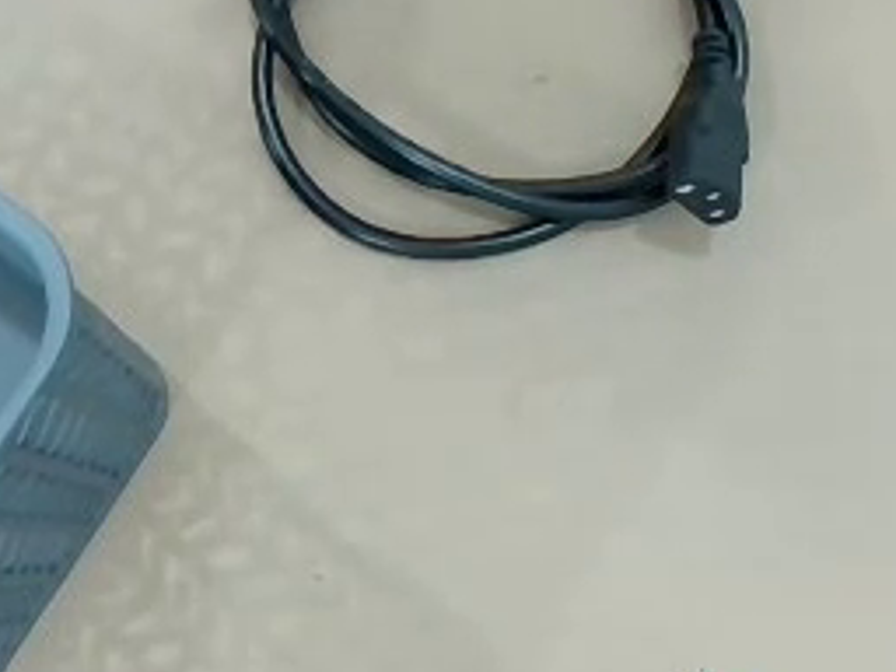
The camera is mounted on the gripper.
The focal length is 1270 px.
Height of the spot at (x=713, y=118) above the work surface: 34 millimeters
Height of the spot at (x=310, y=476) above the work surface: 0 millimeters
